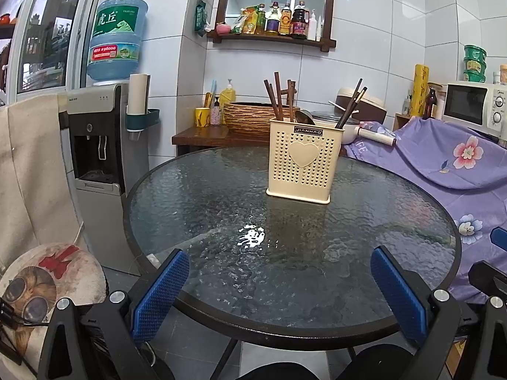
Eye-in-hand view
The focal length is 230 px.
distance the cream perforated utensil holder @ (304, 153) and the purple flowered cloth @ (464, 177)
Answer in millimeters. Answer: I get 731 mm.
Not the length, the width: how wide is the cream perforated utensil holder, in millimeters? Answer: I'd say 130 mm.
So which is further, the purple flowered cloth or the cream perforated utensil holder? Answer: The purple flowered cloth is further.
